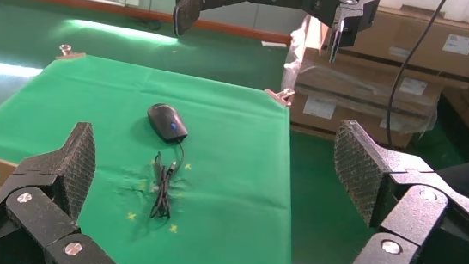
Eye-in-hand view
Q: Is the mouse small enough across to fit a 3.5 inches opening? Format: JSON
A: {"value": true}
Q: How much distance separates the camera from the mouse? Report lengths in inches. A rough figure will do. Format: JSON
A: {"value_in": 29}
